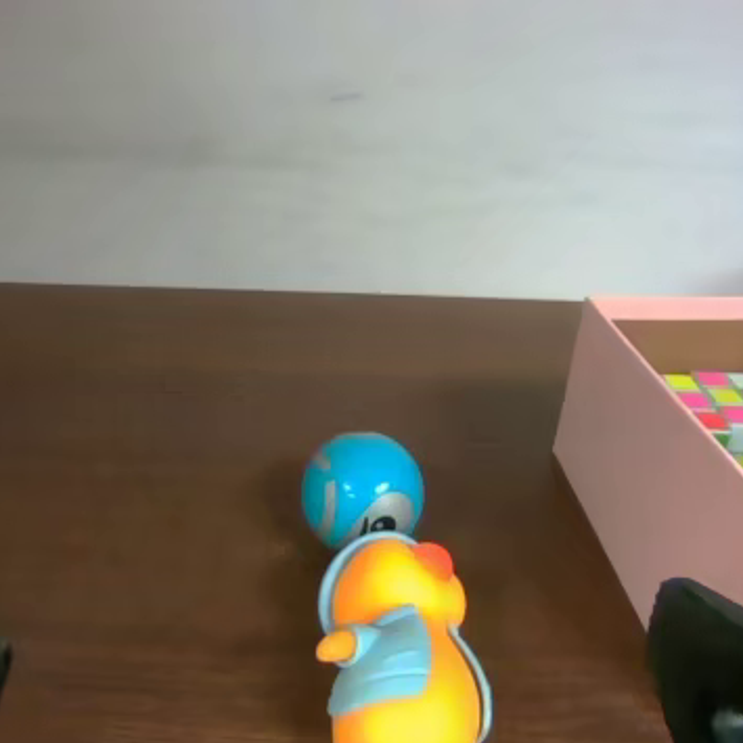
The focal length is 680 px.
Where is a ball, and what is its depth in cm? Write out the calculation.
Position in the image: (361, 478)
Edge pixels: (301, 499), (420, 474)
Size in the image = sqrt((420 - 301)**2 + (499 - 474)**2) = 122 px
Real size ~ 5.8 cm
Depth = focal length * real size / size in the image = 680 * 5.8 / 122 = 32.3 cm
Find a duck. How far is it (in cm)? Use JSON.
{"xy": [411, 700], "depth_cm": 22.1}
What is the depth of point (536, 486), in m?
0.392
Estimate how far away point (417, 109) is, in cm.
55.3
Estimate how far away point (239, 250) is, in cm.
62.4
